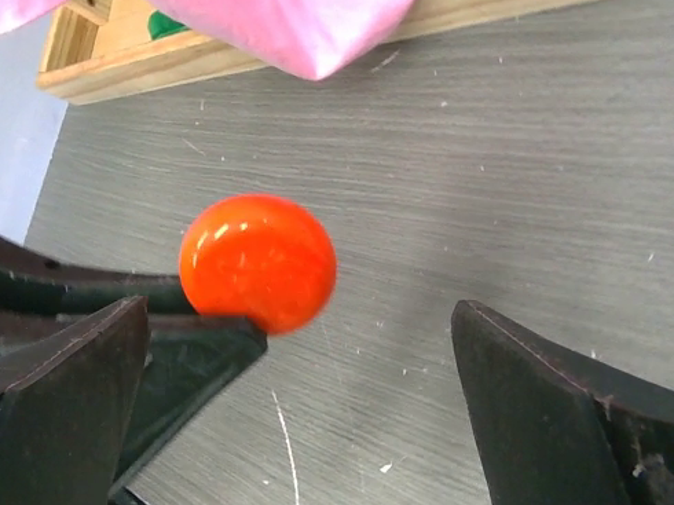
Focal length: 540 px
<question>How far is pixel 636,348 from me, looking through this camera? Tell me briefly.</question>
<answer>26.9 centimeters.</answer>
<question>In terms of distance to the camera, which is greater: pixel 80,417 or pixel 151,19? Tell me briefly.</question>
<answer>Farther: pixel 151,19</answer>
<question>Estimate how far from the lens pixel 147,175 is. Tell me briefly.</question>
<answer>Its depth is about 50.9 centimeters.</answer>
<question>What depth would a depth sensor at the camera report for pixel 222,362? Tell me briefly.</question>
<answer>Roughly 16.9 centimeters.</answer>
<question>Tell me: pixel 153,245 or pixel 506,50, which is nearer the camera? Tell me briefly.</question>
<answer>Pixel 506,50, by the look of it.</answer>
